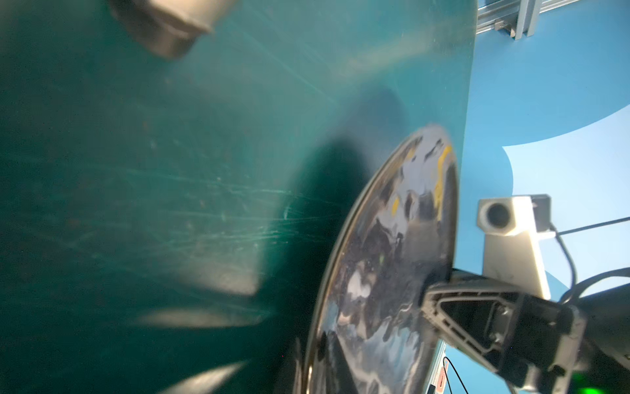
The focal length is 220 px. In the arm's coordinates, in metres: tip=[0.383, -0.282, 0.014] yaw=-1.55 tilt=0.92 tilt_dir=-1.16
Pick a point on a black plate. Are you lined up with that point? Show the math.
Black plate: pixel (392, 255)
Where the gripper would land if lowered vertically: (295, 337)
Error right in the picture ≈ 0.064 m
Error up in the picture ≈ 0.023 m
Picture right, in the arm's axes = (cos(yaw), sin(yaw)) = (cos(-1.55), sin(-1.55)) = (0.021, -1.000)
Picture up, in the arm's axes = (-sin(yaw), cos(yaw)) = (1.000, 0.021)
Move = error right * picture right + error up * picture up = 0.064 * (0.021, -1.000) + 0.023 * (1.000, 0.021) = (0.024, -0.064) m
Goal = tip + move = (0.383, -0.282) + (0.024, -0.064) = (0.407, -0.346) m
Length of the move = sqrt(0.024^2 + (-0.064)^2) = 0.068 m
Lined up (within 0.02 m)? 0.068 >= 0.02, so no
